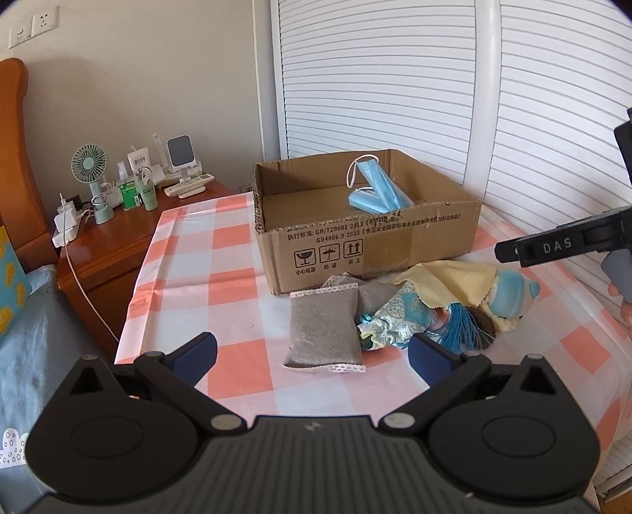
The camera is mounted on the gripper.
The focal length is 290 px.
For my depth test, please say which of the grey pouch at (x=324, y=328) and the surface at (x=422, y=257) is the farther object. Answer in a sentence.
Measured from the camera, the farther of the grey pouch at (x=324, y=328) and the surface at (x=422, y=257) is the surface at (x=422, y=257).
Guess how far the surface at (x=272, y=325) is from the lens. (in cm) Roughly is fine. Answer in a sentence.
Relative to the camera, the surface at (x=272, y=325) sits at a depth of 26 cm.
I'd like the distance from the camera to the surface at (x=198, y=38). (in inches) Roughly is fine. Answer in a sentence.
In this image, the depth of the surface at (x=198, y=38) is roughly 27 in.
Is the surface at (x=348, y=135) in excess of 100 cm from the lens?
no
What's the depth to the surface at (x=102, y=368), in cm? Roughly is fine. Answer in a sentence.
The camera sees the surface at (x=102, y=368) at a depth of 7 cm.
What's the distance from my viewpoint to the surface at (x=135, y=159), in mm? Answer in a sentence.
From the lens, the surface at (x=135, y=159) is about 540 mm away.
